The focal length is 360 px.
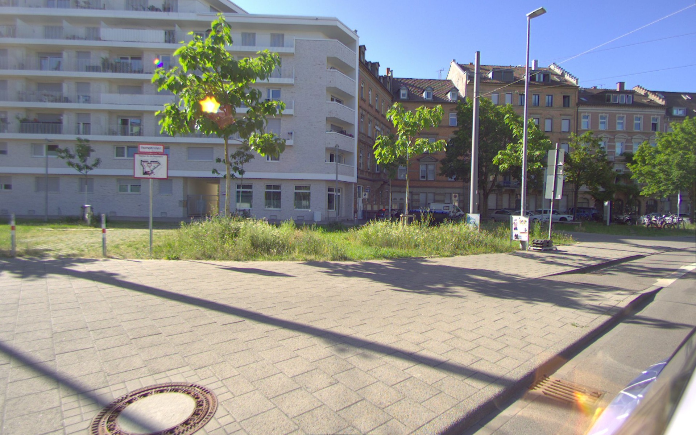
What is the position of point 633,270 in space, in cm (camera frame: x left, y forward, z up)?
(-807, 1000, -152)

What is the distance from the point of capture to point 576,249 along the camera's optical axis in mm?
13911

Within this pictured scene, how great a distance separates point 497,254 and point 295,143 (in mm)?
25488

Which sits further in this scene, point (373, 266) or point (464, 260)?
point (464, 260)

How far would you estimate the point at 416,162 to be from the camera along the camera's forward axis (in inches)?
1947

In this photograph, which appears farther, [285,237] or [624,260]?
[624,260]

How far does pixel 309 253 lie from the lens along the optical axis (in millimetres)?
9317

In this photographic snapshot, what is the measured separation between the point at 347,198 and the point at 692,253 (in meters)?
27.2

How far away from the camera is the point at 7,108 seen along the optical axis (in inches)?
1302

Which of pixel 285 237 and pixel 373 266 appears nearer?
pixel 373 266

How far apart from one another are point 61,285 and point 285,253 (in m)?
4.60

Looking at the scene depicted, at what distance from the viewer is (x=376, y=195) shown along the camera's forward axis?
1745 inches

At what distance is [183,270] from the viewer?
6.92 m

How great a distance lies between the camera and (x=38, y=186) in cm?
3396

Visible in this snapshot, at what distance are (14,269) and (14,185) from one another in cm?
3686

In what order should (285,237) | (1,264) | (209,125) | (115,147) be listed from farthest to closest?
(115,147) > (285,237) > (209,125) > (1,264)

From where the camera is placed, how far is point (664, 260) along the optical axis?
12140 millimetres

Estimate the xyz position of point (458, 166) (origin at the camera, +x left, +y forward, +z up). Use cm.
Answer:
(-1024, 3202, 398)

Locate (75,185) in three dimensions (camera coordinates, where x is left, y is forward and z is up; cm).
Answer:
(2518, 3384, 255)

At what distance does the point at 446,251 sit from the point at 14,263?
10343 mm

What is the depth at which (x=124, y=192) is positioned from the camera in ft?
112

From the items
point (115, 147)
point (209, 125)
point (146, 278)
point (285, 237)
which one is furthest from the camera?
point (115, 147)

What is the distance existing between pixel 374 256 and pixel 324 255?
1.37 metres
